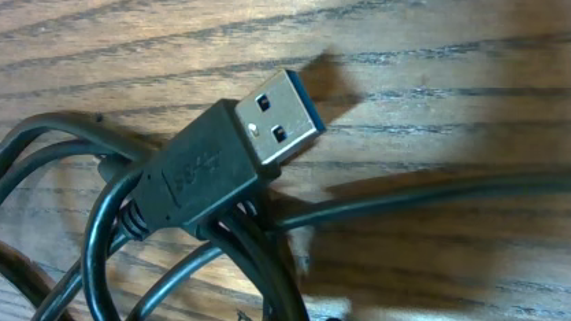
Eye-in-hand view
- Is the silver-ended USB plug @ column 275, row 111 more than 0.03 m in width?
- no
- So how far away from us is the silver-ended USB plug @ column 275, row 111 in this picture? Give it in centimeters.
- 7.7 cm
